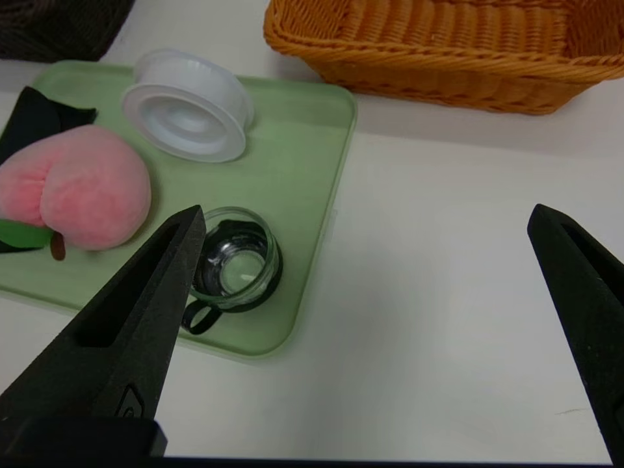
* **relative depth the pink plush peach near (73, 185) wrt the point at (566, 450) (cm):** 5.6
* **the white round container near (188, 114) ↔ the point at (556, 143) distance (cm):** 32.2
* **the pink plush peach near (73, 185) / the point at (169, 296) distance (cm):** 27.6
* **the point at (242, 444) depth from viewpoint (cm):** 30.7
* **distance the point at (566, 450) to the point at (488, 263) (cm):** 13.6
